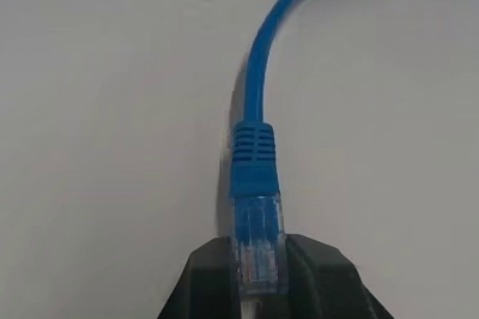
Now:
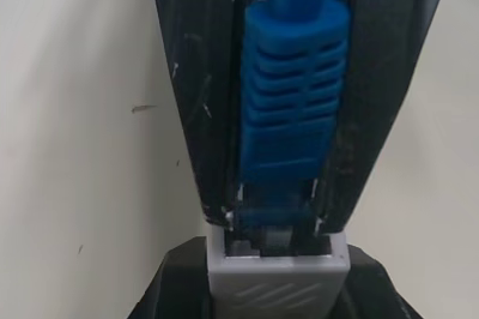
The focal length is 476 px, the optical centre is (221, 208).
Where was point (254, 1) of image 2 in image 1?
moved
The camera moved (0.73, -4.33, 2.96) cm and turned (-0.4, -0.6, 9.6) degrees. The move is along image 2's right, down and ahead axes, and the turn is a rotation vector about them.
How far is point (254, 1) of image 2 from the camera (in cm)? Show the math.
In image 1: it moved, so can't triangulate
Estimated depth ~ 5.7 cm
